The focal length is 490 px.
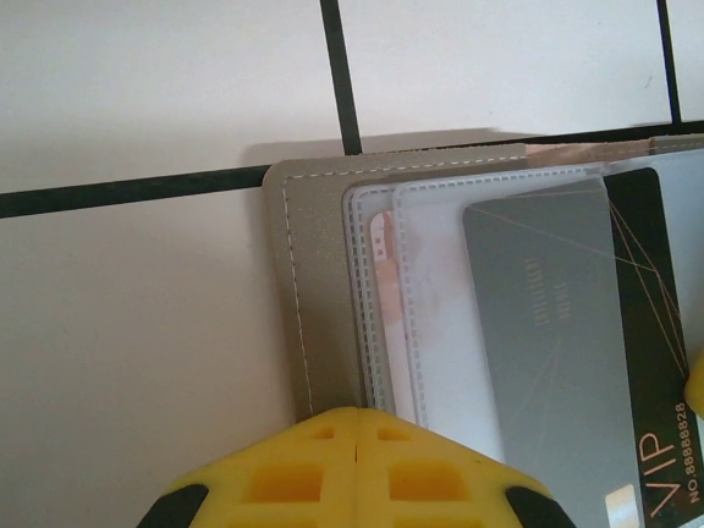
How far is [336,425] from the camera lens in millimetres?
83

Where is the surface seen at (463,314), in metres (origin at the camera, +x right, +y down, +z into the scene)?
(0.022, 0.010, 0.094)

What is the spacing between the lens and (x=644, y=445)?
112mm

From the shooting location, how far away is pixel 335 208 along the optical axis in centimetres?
9.0

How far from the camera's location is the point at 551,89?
0.387 ft

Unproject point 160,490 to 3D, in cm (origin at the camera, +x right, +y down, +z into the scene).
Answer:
(-3.4, 4.0, 8.5)

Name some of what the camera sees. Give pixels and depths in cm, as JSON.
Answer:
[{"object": "card holder", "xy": [315, 267], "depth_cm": 8.8}, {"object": "black card", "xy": [652, 364], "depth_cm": 11.2}, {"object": "plain grey credit card", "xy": [548, 352], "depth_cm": 10.1}]

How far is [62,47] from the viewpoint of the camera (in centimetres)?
8.0

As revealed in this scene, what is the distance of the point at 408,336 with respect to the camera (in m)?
0.09

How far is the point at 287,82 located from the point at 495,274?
56 mm

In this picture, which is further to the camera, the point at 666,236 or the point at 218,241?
the point at 666,236

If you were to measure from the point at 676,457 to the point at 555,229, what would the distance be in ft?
0.22

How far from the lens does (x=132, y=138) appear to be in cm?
8.4

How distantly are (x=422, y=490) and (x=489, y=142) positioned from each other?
0.249 feet

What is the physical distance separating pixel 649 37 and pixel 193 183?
12.7 cm

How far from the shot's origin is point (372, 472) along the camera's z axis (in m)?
0.07

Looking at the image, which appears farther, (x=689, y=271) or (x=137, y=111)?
(x=689, y=271)
